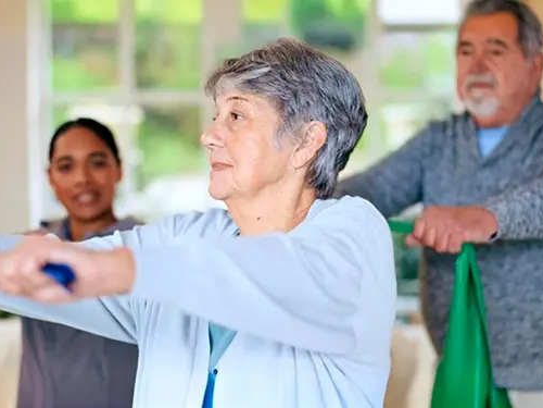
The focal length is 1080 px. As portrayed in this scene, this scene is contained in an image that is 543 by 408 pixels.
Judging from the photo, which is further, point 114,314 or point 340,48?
point 340,48

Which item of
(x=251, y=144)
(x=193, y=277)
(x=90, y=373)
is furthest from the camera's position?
(x=90, y=373)

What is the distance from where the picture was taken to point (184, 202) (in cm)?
383

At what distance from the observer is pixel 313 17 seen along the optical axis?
3801mm

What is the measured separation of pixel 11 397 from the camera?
2362mm

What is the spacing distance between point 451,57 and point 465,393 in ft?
6.73

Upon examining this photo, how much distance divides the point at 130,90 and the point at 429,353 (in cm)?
170

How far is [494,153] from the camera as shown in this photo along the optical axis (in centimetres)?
218

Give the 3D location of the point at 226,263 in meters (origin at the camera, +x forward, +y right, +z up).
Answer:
(1.06, -0.04, -0.06)

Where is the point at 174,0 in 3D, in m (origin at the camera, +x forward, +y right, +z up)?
(3.78, -0.34, 0.72)

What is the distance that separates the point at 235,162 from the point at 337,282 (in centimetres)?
25

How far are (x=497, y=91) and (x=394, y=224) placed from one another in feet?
1.33

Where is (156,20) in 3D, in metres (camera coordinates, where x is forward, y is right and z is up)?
(3.79, -0.40, 0.65)

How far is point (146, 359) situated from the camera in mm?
1376

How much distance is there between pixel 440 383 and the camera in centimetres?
197

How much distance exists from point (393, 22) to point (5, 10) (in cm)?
134

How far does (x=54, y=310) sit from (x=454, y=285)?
89cm

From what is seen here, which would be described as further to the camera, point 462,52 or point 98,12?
point 98,12

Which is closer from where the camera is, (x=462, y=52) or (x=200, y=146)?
(x=462, y=52)

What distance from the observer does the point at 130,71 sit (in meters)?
3.80

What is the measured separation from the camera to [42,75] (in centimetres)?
381

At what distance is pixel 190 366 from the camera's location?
1.32 m

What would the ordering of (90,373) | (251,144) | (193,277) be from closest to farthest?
(193,277) → (251,144) → (90,373)
